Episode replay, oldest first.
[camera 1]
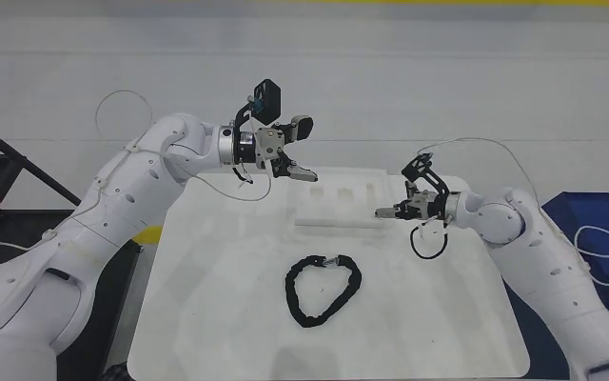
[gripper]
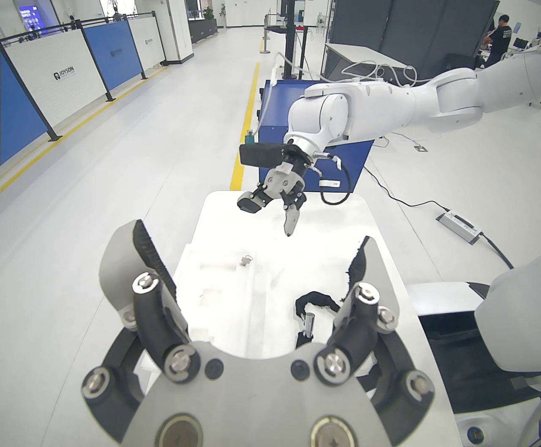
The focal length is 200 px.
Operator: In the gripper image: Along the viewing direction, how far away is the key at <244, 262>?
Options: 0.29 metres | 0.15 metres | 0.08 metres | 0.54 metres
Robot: 0.54 metres
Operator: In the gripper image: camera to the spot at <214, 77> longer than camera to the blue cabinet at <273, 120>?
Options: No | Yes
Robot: Yes
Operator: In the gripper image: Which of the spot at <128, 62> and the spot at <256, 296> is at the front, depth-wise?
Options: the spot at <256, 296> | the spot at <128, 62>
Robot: the spot at <256, 296>
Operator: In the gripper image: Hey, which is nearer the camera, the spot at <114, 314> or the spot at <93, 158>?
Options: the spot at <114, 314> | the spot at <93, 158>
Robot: the spot at <114, 314>
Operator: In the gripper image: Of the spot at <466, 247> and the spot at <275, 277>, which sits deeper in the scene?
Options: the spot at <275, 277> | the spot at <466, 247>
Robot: the spot at <466, 247>
